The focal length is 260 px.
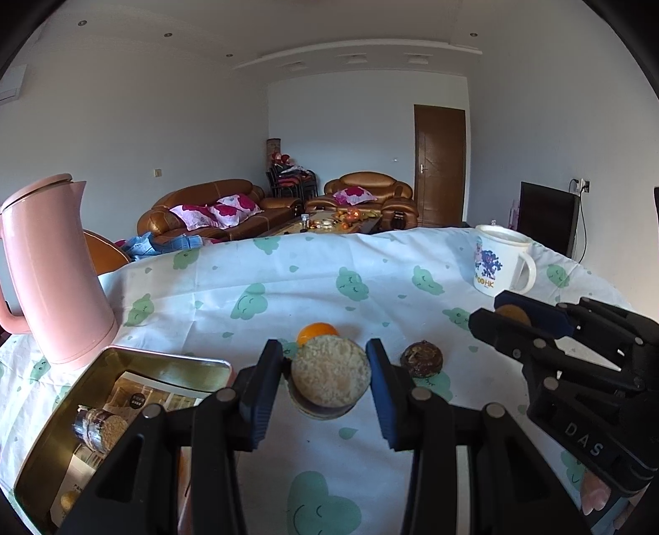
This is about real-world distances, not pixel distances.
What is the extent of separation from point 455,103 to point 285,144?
3.10 metres

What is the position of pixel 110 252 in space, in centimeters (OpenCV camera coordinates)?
(-102.8, -9.1, 87.2)

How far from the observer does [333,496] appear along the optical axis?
0.358ft

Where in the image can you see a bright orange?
[317, 332]

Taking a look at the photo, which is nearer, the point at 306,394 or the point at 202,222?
the point at 306,394

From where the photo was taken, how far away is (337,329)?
11.01 inches

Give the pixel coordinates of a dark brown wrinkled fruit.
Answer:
(421, 358)

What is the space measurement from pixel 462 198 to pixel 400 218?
5.233 feet

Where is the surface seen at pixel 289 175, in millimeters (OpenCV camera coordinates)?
(-633, -1498, 3914)

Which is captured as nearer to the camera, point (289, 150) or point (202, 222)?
point (202, 222)

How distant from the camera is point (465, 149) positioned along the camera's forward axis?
3499 millimetres

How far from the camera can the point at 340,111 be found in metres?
3.80

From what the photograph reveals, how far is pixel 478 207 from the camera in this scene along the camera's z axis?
334.0cm

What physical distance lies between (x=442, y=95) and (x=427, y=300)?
14.790 feet

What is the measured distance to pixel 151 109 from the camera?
188.2 cm

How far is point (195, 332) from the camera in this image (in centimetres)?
26.9

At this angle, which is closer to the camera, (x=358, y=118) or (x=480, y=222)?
(x=480, y=222)

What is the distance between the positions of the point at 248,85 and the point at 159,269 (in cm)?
448.4

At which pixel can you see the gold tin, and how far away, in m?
(164, 363), 0.172 m

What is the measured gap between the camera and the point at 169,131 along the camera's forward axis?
2.22 meters
